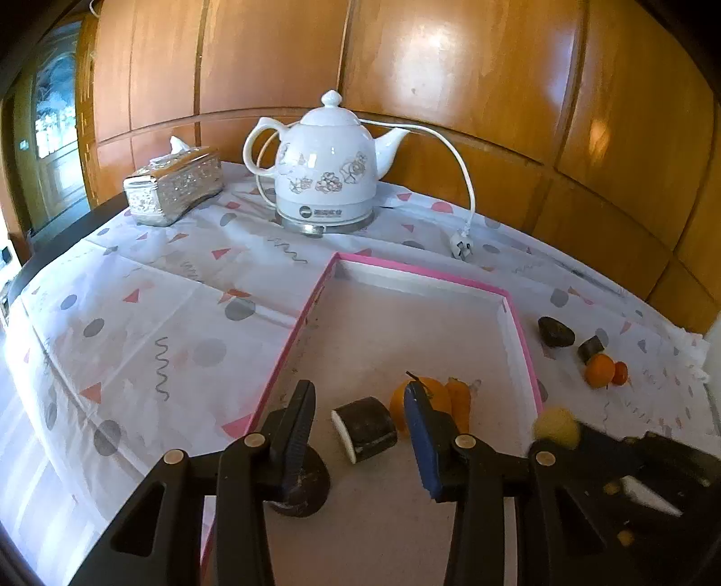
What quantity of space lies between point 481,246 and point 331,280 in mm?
268

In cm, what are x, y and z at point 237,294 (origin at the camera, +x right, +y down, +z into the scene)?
(-12.0, -2.0, 25.9)

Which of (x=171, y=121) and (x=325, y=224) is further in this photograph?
(x=171, y=121)

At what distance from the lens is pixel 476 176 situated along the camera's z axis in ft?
1.321

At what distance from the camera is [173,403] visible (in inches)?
6.49

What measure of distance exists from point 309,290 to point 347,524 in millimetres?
210

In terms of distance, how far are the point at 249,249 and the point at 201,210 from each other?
191 mm

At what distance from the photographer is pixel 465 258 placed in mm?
361

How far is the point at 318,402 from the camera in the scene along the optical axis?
18.3 cm

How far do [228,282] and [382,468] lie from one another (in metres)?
0.232

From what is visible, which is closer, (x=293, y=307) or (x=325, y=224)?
(x=293, y=307)

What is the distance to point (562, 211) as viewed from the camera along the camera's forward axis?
37.4 centimetres

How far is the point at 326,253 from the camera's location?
315 mm

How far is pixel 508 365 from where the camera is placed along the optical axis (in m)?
0.224

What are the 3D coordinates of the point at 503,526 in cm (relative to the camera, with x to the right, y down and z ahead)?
(3.3, 4.8, 4.2)

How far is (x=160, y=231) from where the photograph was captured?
13.67 inches

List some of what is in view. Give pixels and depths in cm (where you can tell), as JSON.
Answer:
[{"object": "pink-rimmed tray", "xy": [424, 271], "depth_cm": 27.2}, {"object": "silver tissue box", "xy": [174, 187], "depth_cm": 34.4}, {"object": "patterned cloth", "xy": [135, 338], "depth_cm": 20.1}, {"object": "white kettle", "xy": [325, 171], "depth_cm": 30.6}, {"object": "small red tomato", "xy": [621, 373]}, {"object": "dark round fruit", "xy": [302, 489], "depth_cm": 12.0}]

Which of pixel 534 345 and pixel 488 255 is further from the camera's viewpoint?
pixel 488 255
